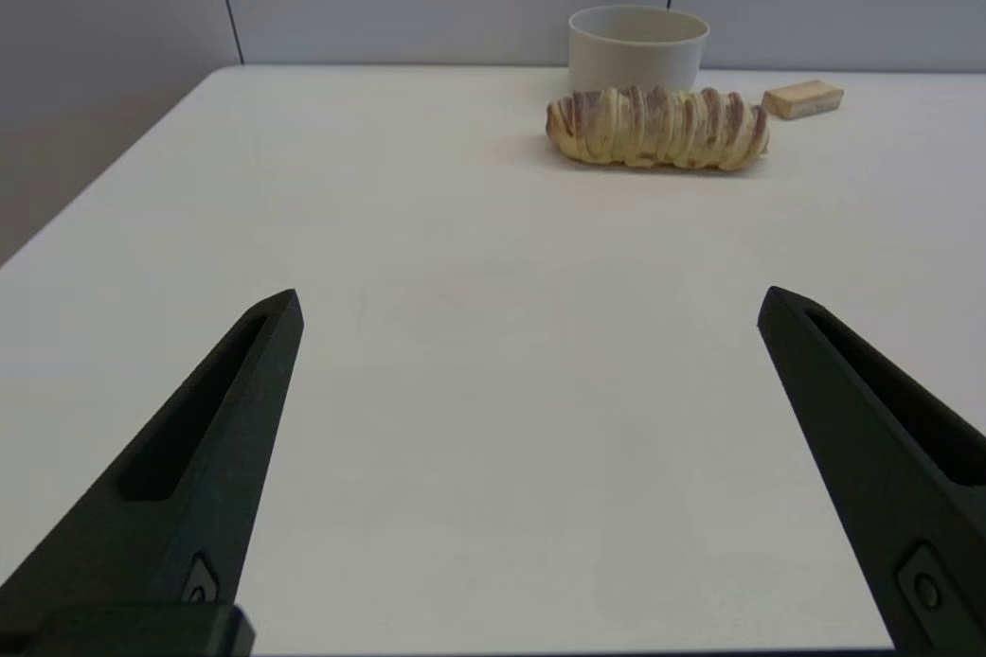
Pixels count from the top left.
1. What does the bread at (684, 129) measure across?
About 5.1 cm.
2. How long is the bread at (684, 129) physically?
It comes to about 14.7 cm.
